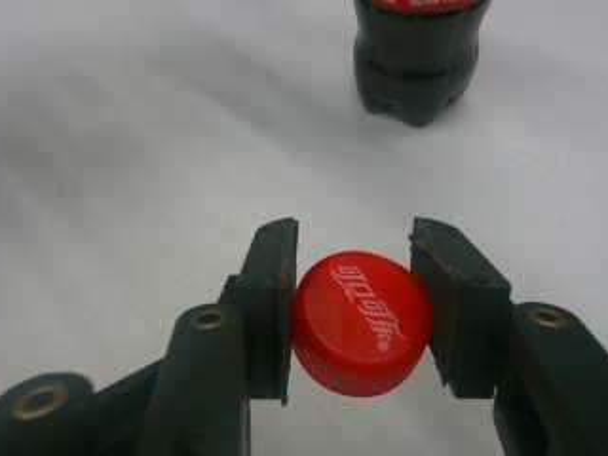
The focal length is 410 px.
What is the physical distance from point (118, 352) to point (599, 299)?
0.194 metres

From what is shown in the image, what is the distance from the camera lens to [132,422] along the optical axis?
0.064 meters

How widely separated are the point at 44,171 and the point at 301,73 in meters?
0.157

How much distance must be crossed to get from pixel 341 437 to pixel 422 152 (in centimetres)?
13.7

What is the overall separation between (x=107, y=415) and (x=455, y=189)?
172 millimetres

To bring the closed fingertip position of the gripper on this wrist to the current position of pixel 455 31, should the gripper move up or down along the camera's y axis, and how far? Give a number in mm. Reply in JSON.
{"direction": "up", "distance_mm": 89}

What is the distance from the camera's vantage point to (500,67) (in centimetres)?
23.4

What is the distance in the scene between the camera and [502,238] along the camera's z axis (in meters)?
0.177

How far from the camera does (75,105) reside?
0.261 meters

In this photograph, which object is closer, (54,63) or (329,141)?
(329,141)

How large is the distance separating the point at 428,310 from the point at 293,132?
0.161 meters

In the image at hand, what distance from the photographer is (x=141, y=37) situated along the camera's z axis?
0.293 m

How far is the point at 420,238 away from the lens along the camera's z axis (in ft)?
0.306

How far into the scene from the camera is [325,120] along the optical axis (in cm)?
22.8

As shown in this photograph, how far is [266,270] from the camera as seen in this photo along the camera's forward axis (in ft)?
0.258

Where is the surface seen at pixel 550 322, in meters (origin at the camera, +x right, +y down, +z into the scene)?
(0.041, 0.016, 0.067)

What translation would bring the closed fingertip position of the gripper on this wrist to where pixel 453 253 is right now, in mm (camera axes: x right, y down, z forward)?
(17, -1, -30)

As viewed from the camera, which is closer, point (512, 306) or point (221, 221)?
point (512, 306)

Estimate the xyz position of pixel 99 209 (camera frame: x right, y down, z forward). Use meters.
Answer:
(-0.104, -0.009, 0.214)

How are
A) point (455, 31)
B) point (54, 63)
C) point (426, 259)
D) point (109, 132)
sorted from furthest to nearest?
1. point (54, 63)
2. point (109, 132)
3. point (455, 31)
4. point (426, 259)

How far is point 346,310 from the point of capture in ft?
0.270

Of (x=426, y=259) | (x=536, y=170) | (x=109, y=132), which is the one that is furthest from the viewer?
(x=109, y=132)

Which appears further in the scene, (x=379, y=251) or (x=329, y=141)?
(x=329, y=141)

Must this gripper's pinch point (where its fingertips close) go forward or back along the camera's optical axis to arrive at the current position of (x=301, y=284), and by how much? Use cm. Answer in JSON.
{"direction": "back", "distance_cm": 2.5}

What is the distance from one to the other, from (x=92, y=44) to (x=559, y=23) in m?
0.312

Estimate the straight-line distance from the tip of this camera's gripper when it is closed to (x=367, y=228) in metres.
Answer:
0.078

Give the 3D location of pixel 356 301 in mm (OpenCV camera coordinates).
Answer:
(11, 15, 84)
